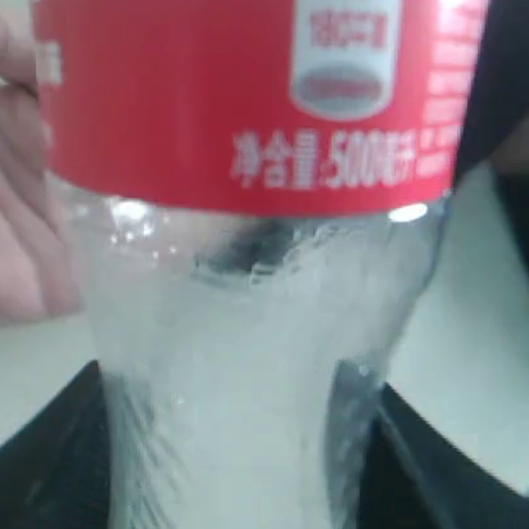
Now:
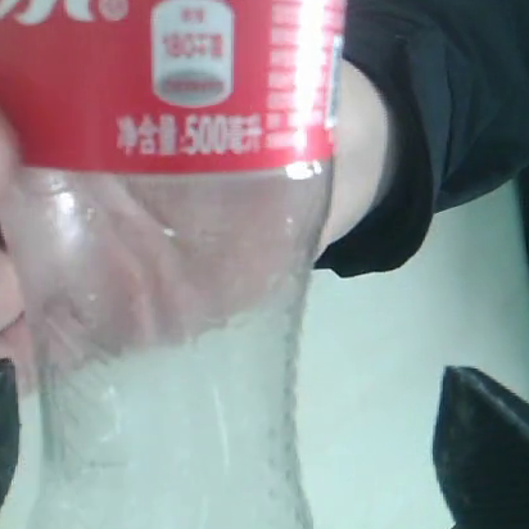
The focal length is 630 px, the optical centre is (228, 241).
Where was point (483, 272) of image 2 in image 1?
[474, 282]
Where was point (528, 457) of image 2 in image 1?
on the gripper
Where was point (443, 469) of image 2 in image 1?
on the gripper
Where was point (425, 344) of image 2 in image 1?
[420, 354]
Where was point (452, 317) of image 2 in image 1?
[446, 327]
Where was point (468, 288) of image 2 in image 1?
[459, 298]
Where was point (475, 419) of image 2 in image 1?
on the gripper
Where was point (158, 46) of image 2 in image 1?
moved
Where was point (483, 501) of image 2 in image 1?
on the gripper
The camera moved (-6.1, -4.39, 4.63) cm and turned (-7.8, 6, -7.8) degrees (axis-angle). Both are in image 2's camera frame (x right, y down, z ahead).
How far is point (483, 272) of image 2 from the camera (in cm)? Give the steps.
Same point in image 1: (474, 282)
Lens distortion: small
With the camera's turn undone = (474, 282) rotated by (7.8, -6, 7.8) degrees = (398, 224)
Parallax in x = 398 − 483 = -85 px
Pixels from centre = 398 − 228 = 170 px
Depth = (focal length × move right − pixels from centre × move ahead) ÷ parallax = (630 × (-6.1) − 170 × 4.63) ÷ (-85) = (-3843 − 787.1) ÷ (-85) = -4630.1 ÷ (-85) = 54.5 cm
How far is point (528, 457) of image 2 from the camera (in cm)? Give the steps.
Same point in image 1: it moves with the camera, so can't triangulate
Depth ≈ 8.9 cm
